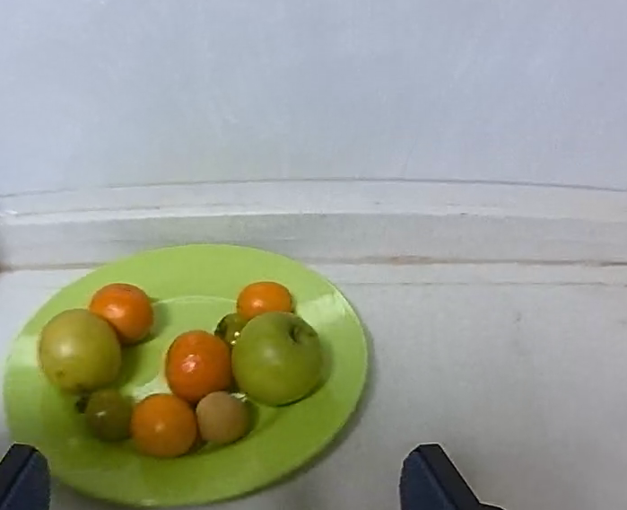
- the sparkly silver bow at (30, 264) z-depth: Can't see any sparkly silver bow.
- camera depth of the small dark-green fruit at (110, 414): 264 mm.
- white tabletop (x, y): (532, 399)
